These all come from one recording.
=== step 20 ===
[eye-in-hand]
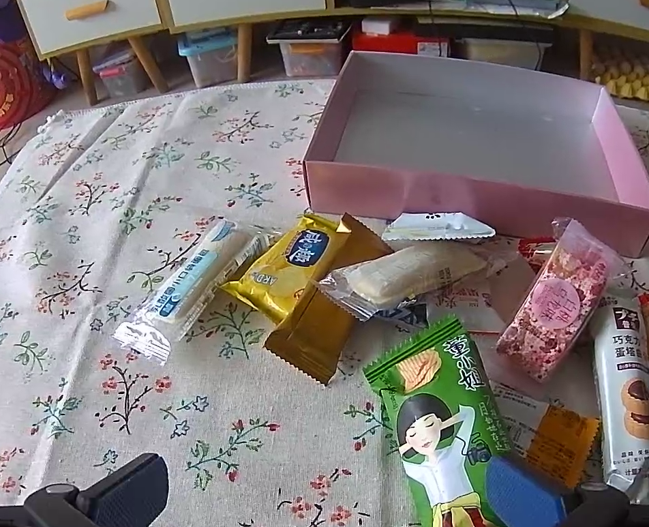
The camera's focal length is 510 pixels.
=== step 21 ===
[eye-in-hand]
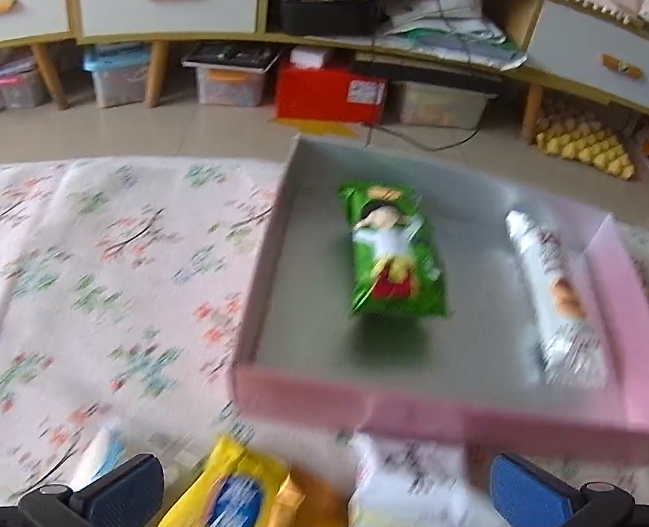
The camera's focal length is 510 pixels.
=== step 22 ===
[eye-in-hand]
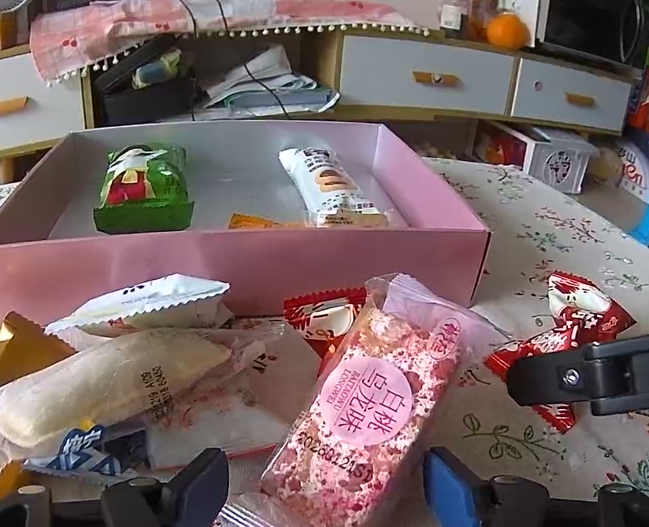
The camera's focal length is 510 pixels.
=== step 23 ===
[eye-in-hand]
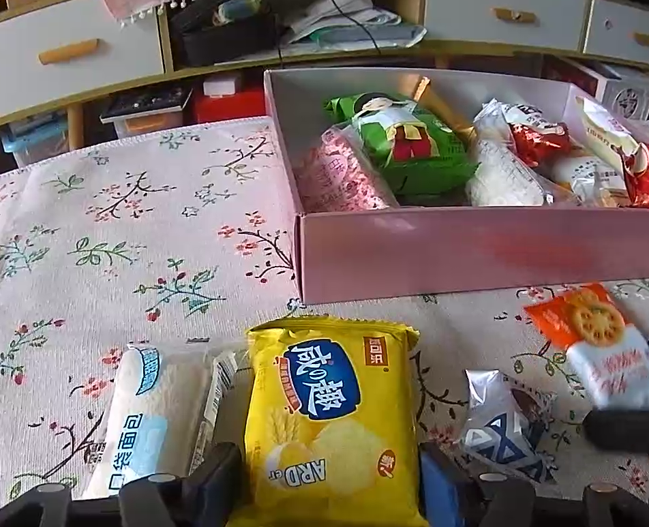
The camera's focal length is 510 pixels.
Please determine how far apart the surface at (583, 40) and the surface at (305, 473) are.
Approximately 135.9 centimetres.
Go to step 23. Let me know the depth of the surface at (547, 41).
It's about 109.1 centimetres away.
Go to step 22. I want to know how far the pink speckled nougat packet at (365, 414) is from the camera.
Looks like 13.4 centimetres.
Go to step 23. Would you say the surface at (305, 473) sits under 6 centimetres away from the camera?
No.
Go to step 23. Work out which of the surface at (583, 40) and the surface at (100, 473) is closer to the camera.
The surface at (100, 473), I think.
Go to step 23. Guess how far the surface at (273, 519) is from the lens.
Roughly 12.1 centimetres from the viewpoint.
